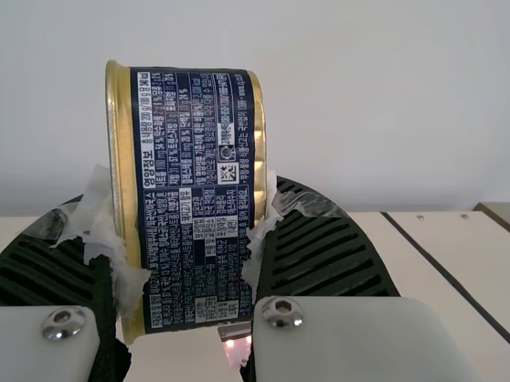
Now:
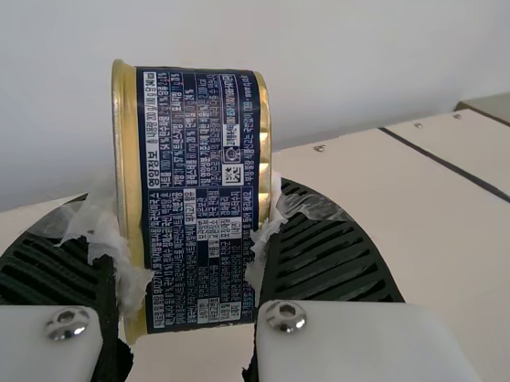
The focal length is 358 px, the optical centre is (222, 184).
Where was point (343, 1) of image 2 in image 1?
[356, 113]
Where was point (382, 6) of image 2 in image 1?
[391, 120]
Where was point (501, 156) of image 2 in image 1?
[490, 260]
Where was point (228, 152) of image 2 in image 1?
moved
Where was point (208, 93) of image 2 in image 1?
moved
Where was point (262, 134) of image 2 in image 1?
moved
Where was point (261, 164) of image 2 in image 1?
moved
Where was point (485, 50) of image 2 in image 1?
[499, 163]
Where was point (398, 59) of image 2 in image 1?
[408, 160]
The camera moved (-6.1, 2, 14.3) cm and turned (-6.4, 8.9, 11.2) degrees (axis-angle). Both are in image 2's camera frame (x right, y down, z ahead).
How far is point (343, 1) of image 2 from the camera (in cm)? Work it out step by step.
Same point in image 1: (356, 113)
Lens distortion: small
Without the rotation = (356, 113) rotated by (6.4, -8.9, -11.2) degrees = (279, 55)
Shift in x = 279 - 343 = -64 px
Pixels from centre = 279 - 222 = 57 px
Depth = (focal length · move right - pixels from centre · move ahead) / shift = (358 · (-6.1) - 57 · 14.3) / (-64) = (-2183.8 - 815.1) / (-64) = -2998.9 / (-64) = 46.9 cm
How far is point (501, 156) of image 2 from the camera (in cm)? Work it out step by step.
Same point in image 1: (490, 260)
Lens distortion: small
Without the rotation = (490, 260) rotated by (6.4, -8.9, -11.2) degrees = (415, 171)
Shift in x = 415 - 501 = -86 px
Pixels from centre = 415 - 222 = 193 px
Depth = (focal length · move right - pixels from centre · move ahead) / shift = (358 · (-6.1) - 193 · 14.3) / (-86) = (-2183.8 - 2759.9) / (-86) = -4943.7 / (-86) = 57.5 cm
